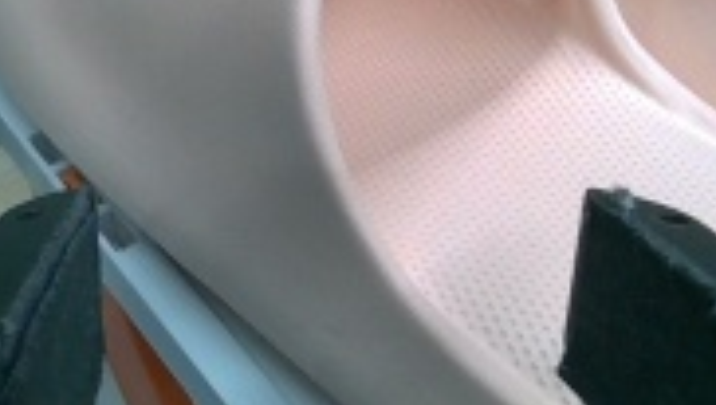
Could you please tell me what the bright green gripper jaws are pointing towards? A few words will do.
The jaws are actually dark, nearly black; they point towards the pale curved item.

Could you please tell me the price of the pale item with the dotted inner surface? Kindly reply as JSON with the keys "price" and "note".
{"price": null, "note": "Sorry, the price can't be told from the photo."}

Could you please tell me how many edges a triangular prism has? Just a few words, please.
Nine edges.

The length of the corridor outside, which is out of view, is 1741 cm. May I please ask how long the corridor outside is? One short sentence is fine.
The corridor outside is 1741 cm long.

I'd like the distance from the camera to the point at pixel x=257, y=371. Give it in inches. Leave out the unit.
5.8

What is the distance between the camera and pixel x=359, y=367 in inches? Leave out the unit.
5.2

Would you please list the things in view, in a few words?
Pale curved dotted item, dark gripper jaws, light-blue edge, orange-brown surface.

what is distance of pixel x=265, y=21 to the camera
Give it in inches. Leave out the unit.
4.6

